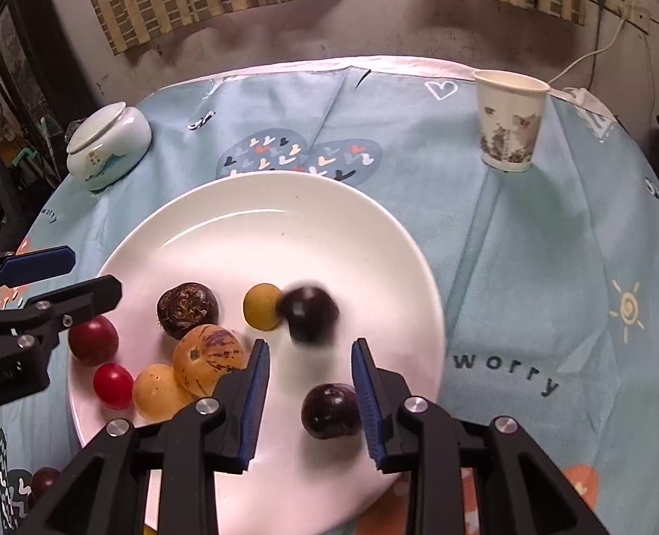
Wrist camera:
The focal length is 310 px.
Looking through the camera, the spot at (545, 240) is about 191 millimetres away.
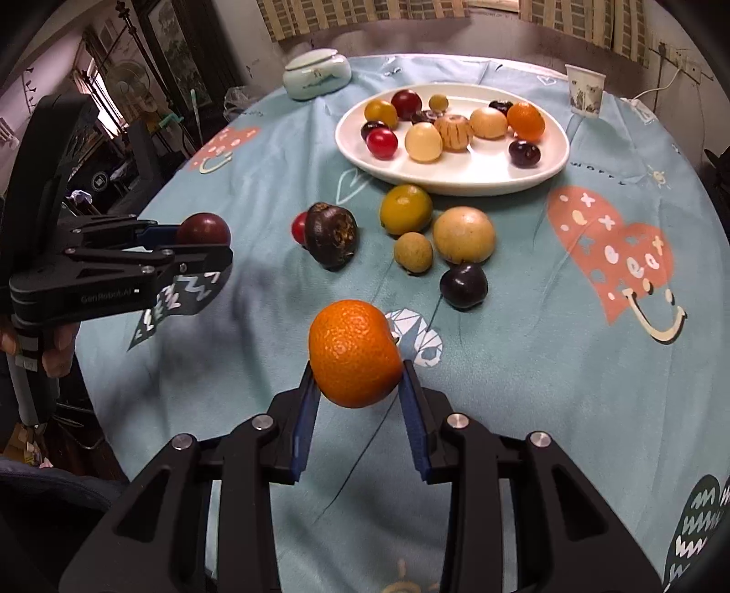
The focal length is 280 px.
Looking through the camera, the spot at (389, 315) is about 188 millimetres away.
